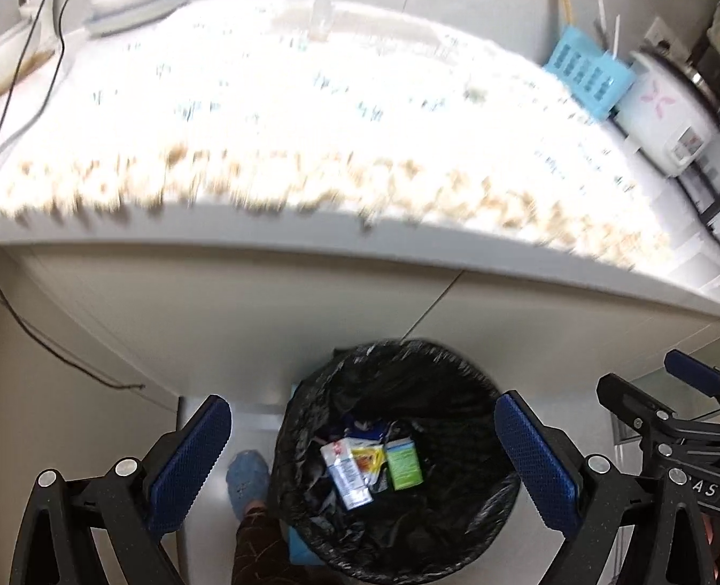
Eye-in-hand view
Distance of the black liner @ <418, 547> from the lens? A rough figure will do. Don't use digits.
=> Thirty-one centimetres.
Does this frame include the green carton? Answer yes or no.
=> Yes.
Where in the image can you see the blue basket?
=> <588, 72>
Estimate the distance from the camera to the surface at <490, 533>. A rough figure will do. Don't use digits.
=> Twenty-eight centimetres.
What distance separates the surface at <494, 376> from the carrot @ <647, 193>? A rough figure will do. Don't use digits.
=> Not in the image.
